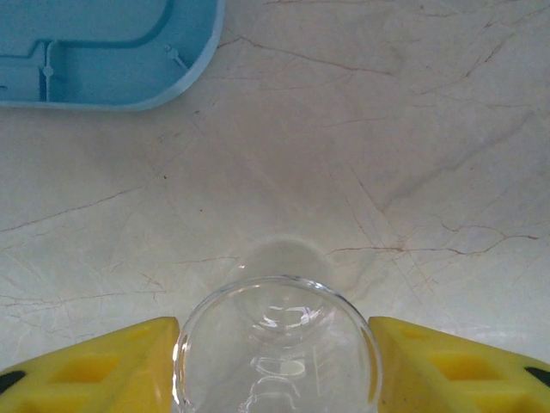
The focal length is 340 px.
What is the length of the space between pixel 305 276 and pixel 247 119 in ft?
0.22

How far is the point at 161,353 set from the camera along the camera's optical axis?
3.24 inches

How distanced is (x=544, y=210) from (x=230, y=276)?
12.4 centimetres

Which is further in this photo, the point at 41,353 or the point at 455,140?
the point at 41,353

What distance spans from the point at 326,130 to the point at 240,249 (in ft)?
0.19

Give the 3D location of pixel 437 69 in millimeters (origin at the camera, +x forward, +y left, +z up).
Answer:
(125, -63, 52)

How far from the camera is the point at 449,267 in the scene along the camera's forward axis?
132 mm

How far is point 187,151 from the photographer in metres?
0.14

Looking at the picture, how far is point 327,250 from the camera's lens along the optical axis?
135 millimetres

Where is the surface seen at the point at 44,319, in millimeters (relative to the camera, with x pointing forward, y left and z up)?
(146, 99, -49)

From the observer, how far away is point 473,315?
0.13m

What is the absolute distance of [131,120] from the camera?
136 mm

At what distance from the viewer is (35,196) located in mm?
142

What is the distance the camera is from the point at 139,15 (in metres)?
0.13

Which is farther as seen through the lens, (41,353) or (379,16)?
(41,353)

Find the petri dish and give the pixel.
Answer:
(277, 357)
